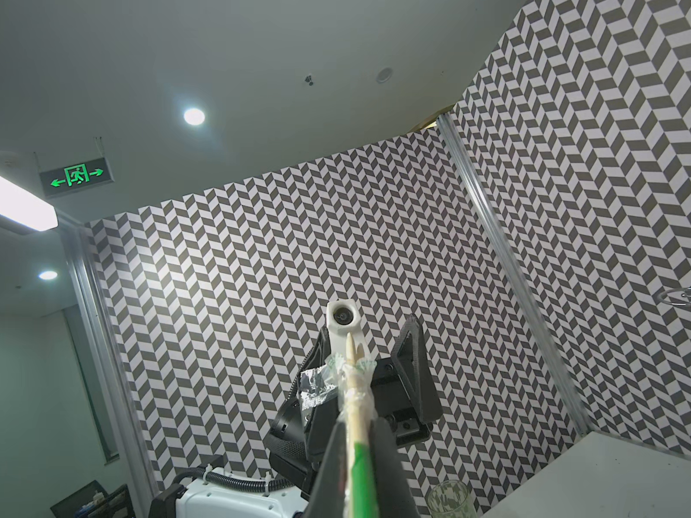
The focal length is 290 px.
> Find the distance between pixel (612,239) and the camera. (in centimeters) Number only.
58.1
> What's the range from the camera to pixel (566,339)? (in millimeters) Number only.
737
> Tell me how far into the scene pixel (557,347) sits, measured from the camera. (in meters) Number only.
0.773
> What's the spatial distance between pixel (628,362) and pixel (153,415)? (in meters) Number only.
1.021
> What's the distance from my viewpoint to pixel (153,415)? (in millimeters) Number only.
597
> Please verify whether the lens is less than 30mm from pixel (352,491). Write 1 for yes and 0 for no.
0
